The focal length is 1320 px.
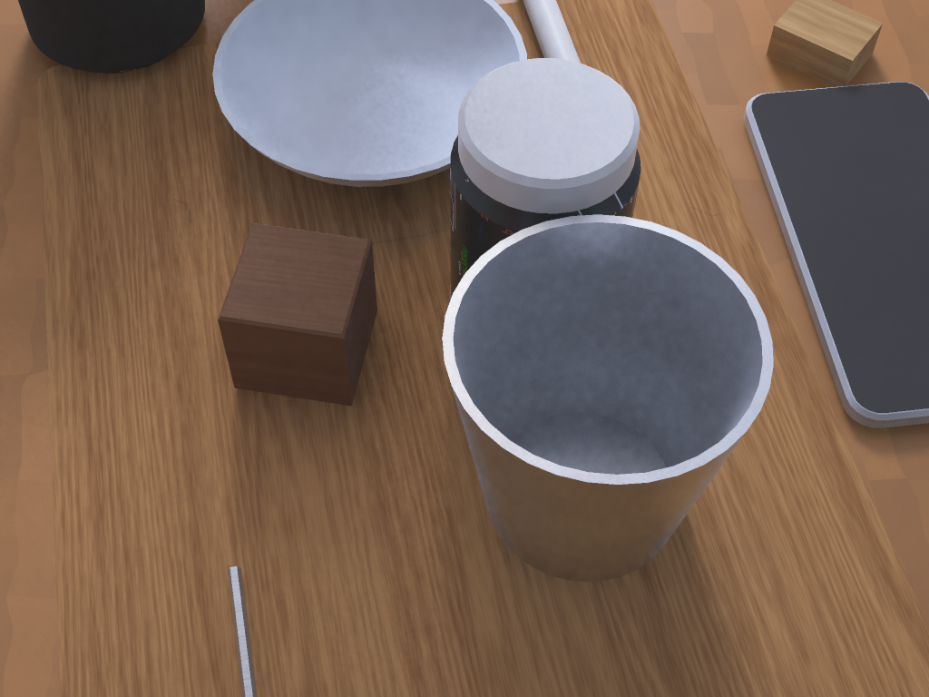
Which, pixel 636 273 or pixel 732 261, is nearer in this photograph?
pixel 636 273

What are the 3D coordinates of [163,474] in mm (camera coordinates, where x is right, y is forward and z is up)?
(-101, 442, -42)

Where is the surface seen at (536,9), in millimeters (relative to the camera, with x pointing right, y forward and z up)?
(31, 559, 144)

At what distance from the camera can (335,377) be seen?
0.44m

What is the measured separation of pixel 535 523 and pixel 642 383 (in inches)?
2.90

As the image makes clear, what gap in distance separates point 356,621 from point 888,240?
243 mm

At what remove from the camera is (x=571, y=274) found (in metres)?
0.41

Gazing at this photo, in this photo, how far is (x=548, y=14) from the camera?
555mm

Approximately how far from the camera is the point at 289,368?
0.44m

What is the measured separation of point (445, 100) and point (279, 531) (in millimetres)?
201

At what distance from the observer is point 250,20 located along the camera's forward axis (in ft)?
1.75

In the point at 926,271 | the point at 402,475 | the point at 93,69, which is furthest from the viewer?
the point at 93,69

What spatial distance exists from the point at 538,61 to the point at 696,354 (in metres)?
0.10

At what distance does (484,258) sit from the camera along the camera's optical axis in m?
0.38

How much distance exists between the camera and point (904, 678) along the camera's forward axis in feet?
1.32

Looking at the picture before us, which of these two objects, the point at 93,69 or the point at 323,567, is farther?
the point at 93,69

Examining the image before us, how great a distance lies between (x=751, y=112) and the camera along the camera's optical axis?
1.741 feet
